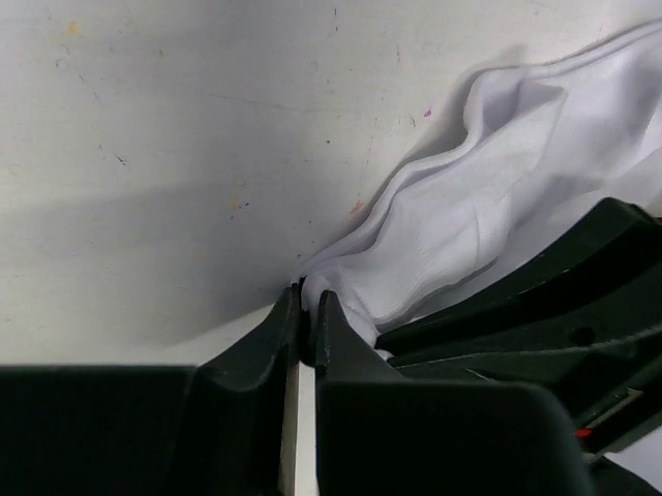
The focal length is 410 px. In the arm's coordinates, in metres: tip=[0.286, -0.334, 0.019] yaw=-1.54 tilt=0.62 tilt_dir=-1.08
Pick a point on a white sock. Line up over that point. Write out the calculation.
White sock: at (486, 196)
Spot straight below the gripper: (301, 285)
Gap right in the image ≈ 0.092 m
Gap up in the image ≈ 0.016 m
Image right, in the arm's axes = (cos(yaw), sin(yaw)) = (cos(-1.54), sin(-1.54)) = (0.031, -1.000)
Image up, in the arm's axes = (-sin(yaw), cos(yaw)) = (1.000, 0.031)
Move = gap right × image right + gap up × image up = 0.092 × (0.031, -1.000) + 0.016 × (1.000, 0.031) = (0.019, -0.092) m
Target = tip + move = (0.286, -0.334) + (0.019, -0.092) = (0.305, -0.426) m
Distance to move = √(0.019² + (-0.092)²) = 0.094 m
Lined up already (within 0.02 m)? 0.094 ≥ 0.02, so no
